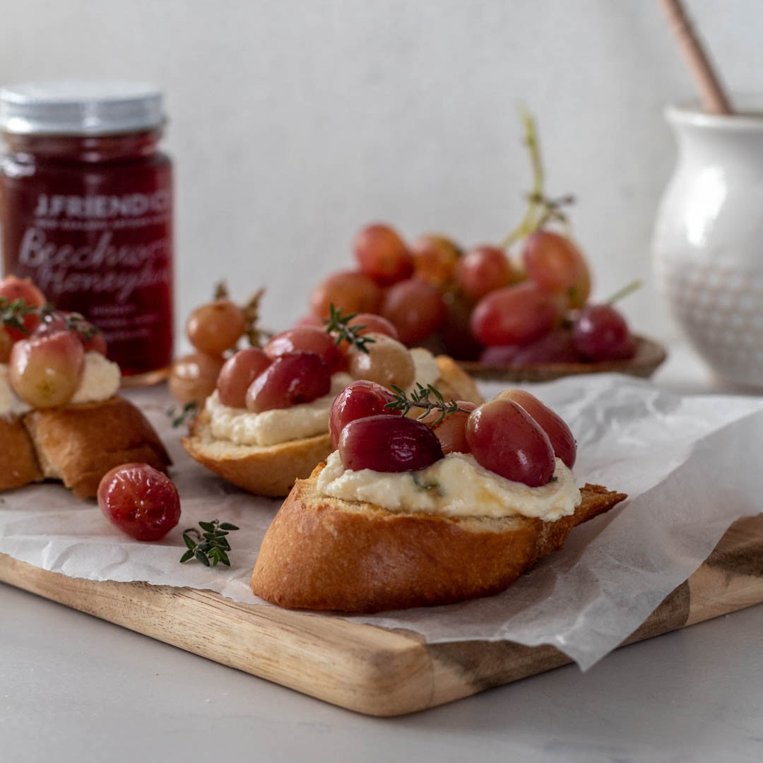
<question>What is the maximum extent of the toasted baguette slice seen at (398, 552) (millimeters)?</question>
<answer>92 millimeters</answer>
<question>What's the minimum gripper opening that fits around the bruschetta with cheese and grapes seen at (426, 504) (millimeters)?</question>
<answer>55 millimeters</answer>
<question>Which of these is closer to the viewer: the thyme sprig seen at (424, 402) or the bunch of grapes seen at (484, 290)?</question>
<answer>the thyme sprig</answer>
<question>I'd like the real length of the red grape seen at (388, 444), please. I need it in millimeters.</question>
<answer>26 millimeters</answer>
<question>Edge to edge, how wide is the thyme sprig seen at (424, 402) (millimeters)?</question>
<answer>9 millimeters</answer>
<question>What gripper opening do I need for the bunch of grapes seen at (484, 290) (millimeters)?</question>
<answer>113 millimeters</answer>
<question>Quick one: depth of the bruschetta with cheese and grapes seen at (426, 504) (millimeters)?</question>
<answer>483 millimeters</answer>
